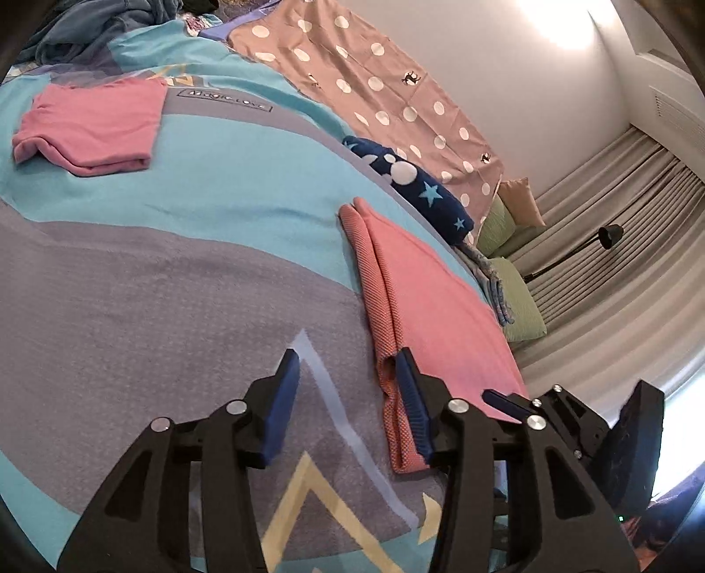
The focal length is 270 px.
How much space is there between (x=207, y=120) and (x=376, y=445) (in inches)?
15.19

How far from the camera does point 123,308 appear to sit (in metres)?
0.098

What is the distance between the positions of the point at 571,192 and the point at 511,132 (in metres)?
0.661

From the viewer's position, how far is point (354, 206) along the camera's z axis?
272 millimetres

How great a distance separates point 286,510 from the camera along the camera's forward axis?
0.083 m

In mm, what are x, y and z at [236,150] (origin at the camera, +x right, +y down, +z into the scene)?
(-116, -142, 238)

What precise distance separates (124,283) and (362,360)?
0.145 m

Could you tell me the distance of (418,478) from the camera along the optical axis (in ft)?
0.431

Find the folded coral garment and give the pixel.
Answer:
[440,308]

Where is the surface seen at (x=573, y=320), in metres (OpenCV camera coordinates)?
(1.244, 0.187, 1.111)

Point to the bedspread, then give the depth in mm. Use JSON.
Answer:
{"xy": [176, 273], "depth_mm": 125}

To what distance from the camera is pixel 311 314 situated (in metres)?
0.159

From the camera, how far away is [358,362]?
16.0 cm

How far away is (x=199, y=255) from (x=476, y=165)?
1413 mm

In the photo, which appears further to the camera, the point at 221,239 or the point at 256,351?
the point at 221,239

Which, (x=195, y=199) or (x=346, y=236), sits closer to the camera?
(x=195, y=199)

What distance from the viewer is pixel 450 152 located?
1102 mm

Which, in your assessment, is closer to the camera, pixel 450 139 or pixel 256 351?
pixel 256 351

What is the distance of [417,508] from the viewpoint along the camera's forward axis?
116 mm
